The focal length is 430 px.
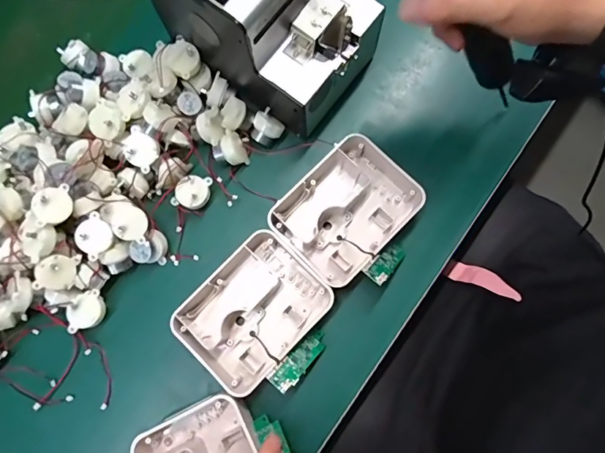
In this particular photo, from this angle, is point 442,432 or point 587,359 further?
point 442,432

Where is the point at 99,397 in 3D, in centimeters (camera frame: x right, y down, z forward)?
(-19.6, 16.5, 41.9)

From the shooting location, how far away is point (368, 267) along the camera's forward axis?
392 millimetres

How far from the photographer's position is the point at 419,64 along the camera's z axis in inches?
18.50

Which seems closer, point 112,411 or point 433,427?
point 112,411

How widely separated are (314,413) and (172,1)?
40.0 centimetres

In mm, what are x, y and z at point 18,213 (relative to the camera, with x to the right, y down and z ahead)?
(-267, -12, 408)

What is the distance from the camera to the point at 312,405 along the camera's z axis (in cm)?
42.8

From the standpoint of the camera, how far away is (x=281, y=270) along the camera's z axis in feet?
1.419

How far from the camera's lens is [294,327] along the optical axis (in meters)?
0.422

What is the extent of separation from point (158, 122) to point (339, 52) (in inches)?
7.11

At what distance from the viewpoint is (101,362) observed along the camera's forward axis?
426 mm

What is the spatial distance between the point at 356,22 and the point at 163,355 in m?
0.369

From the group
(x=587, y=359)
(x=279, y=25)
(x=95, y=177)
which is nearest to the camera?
(x=587, y=359)

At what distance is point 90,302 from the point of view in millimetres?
413

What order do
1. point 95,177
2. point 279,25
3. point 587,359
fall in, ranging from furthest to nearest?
point 95,177, point 279,25, point 587,359

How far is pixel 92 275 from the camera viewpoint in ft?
1.345

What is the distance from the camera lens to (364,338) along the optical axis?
46.5 cm

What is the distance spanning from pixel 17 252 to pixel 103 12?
28.8cm

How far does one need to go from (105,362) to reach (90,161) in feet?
0.646

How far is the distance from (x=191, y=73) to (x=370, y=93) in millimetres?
187

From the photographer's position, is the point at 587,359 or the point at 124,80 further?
the point at 124,80

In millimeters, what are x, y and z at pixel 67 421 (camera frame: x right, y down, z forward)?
(-225, 187, 415)
